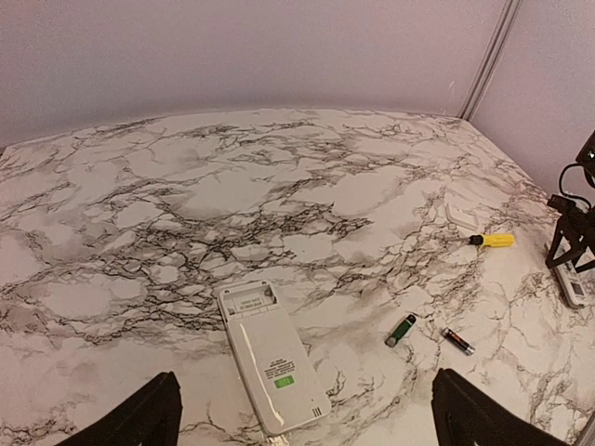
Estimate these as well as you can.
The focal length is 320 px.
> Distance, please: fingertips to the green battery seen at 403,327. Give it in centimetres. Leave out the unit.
22.4
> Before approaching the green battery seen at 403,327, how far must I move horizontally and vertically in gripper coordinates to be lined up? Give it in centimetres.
9.7 right, 11.9 down
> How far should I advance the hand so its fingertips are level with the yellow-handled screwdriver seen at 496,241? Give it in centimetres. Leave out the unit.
30.4
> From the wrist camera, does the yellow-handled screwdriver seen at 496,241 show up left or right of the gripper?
right
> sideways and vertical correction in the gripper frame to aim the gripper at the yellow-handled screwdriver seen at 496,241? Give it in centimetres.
28.5 right, 9.5 down
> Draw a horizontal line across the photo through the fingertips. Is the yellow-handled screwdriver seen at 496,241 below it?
no
